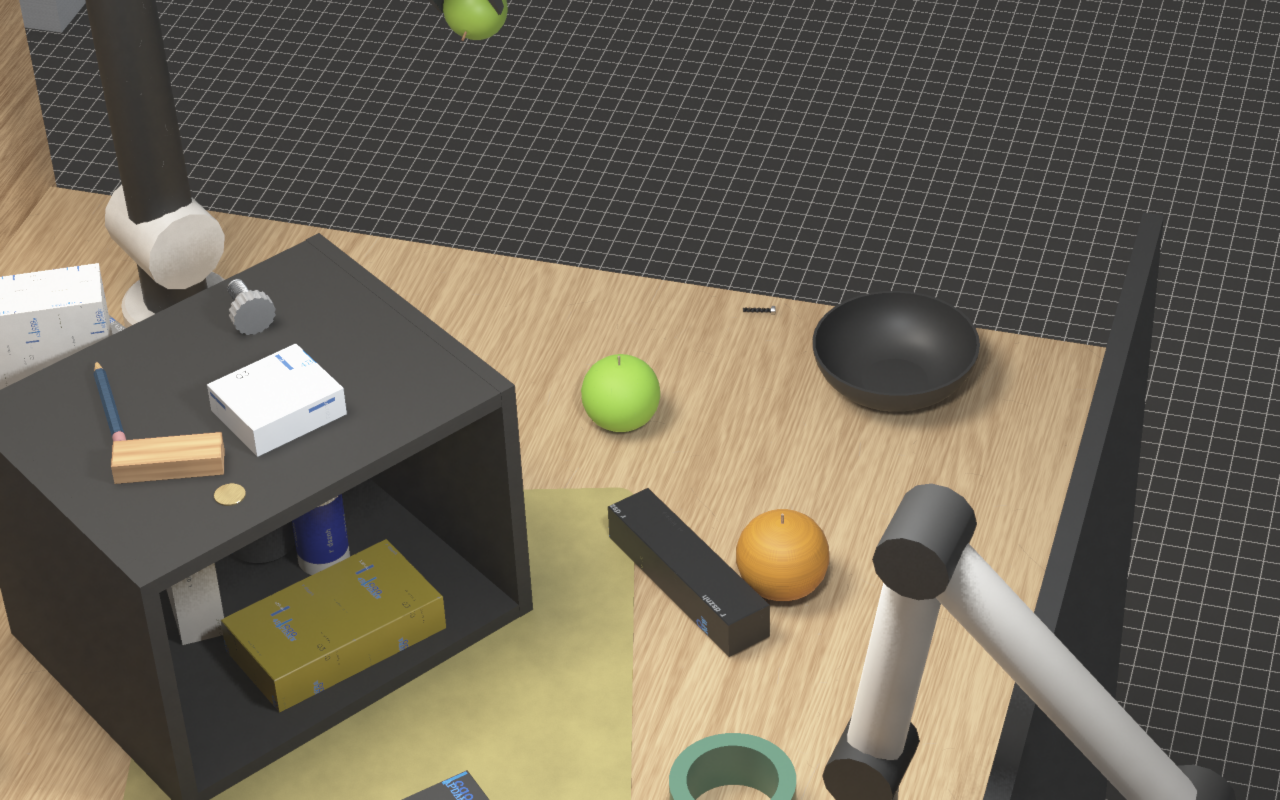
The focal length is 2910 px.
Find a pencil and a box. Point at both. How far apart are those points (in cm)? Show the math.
Pencil: pixel (108, 403), depth ≈ 243.0 cm
Box: pixel (333, 624), depth ≈ 252.9 cm
Difference across the image ≈ 26.2 cm
Depth difference = 252.9 - 243.0 = 9.9 cm
Total distance = √(difference across the image² + depth difference²) = √(26.2² + 9.9²) = 28.0 cm
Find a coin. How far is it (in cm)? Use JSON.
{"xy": [229, 494], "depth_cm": 234.8}
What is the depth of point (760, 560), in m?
2.568
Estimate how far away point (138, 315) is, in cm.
291.0
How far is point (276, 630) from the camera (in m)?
2.525
